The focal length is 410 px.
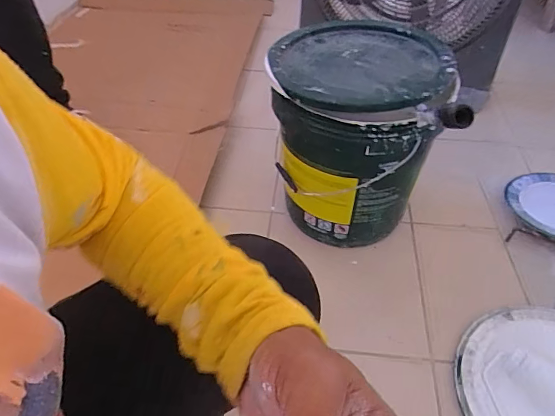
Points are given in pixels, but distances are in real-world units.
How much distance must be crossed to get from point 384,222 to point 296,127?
0.282 meters

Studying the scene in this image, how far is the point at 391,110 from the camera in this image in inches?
23.54

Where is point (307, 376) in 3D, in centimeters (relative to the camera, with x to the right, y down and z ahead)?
(1.3, 7.1, 17.3)

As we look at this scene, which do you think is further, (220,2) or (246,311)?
(220,2)

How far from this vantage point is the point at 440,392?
66.4 centimetres

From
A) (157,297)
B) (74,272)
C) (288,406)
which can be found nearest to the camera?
(288,406)

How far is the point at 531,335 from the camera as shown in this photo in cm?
70.8

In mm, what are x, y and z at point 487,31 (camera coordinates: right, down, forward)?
(600, -505, 1172)

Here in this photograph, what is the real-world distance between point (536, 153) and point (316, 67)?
0.851 m

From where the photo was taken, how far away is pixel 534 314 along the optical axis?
2.427 feet

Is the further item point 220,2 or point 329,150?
point 220,2

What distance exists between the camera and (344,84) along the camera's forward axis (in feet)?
2.168

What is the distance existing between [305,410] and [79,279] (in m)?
0.323

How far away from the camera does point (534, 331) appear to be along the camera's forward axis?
0.715 meters

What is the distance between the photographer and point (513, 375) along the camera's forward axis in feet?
2.072

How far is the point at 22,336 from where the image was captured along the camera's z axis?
0.195m

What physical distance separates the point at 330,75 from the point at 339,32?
17.1 cm

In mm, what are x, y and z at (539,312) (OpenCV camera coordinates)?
(474, 188, 743)

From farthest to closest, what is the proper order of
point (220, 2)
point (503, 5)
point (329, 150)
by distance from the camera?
point (220, 2) > point (503, 5) > point (329, 150)

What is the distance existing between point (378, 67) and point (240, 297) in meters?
0.567

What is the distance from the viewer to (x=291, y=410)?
168mm

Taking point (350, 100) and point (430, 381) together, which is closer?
point (350, 100)

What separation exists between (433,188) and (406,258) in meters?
0.243
